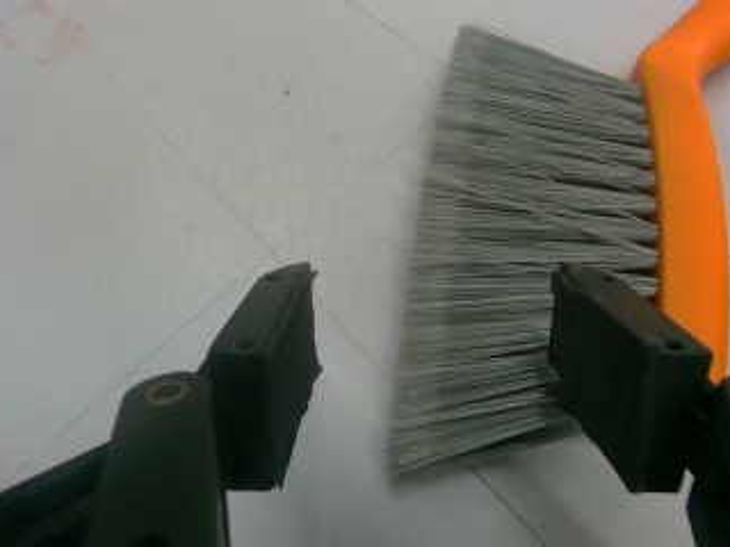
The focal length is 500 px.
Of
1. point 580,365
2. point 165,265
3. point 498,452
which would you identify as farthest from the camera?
point 165,265

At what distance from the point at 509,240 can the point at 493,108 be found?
45mm

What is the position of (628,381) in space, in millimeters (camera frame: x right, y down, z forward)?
(39, 16, 71)

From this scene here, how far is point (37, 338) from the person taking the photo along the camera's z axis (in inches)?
6.58

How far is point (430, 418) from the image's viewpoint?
0.12m

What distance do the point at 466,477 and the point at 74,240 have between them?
0.505 ft

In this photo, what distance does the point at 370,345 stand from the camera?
0.480 ft

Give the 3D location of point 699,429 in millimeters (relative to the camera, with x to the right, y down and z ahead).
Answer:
(46, 21, 65)

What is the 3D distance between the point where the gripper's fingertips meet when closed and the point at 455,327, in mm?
19

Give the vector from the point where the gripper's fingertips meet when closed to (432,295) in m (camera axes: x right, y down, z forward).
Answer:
(0.003, -0.001, 0.019)

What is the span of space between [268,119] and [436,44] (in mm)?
70

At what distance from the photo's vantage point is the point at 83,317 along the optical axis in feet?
0.55

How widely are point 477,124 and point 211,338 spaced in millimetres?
105

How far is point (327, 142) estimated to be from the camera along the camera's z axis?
178 millimetres

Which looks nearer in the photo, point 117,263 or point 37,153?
point 117,263

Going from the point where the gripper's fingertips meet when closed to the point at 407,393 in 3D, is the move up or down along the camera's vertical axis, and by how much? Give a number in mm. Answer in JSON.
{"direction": "down", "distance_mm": 24}

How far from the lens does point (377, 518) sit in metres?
0.13

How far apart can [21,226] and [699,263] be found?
0.22 m

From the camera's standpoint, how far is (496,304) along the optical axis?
0.13 meters

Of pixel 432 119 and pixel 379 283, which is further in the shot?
pixel 432 119

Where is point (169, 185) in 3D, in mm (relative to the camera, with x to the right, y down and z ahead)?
(-70, -32, 182)

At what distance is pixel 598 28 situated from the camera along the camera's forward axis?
17.6 cm

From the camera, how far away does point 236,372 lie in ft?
0.23

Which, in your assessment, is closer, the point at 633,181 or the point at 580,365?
the point at 580,365

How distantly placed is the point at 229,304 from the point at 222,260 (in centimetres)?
1.6

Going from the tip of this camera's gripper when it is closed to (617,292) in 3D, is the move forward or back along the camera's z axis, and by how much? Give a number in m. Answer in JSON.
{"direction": "back", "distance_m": 0.030}

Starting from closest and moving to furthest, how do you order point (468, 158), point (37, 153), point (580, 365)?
point (580, 365) < point (468, 158) < point (37, 153)
